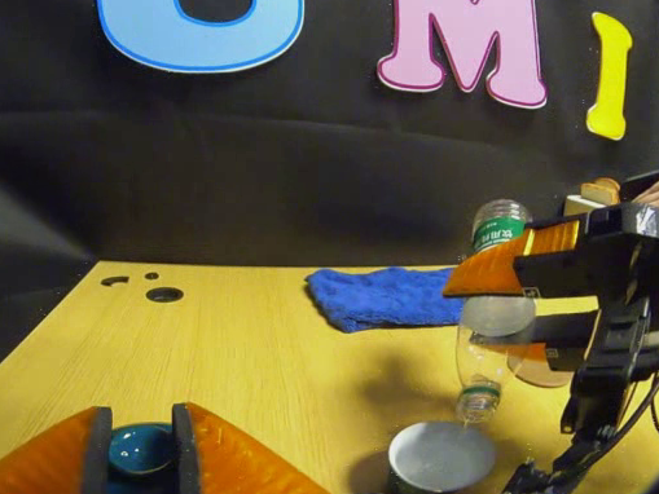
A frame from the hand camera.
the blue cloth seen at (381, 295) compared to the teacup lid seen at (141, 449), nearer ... The teacup lid.
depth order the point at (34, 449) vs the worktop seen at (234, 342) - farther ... The worktop seen at (234, 342).
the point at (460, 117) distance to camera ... 622 millimeters.
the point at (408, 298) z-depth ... 584 millimeters.
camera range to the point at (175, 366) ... 394 millimeters.
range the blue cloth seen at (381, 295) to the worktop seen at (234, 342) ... 220 millimeters.
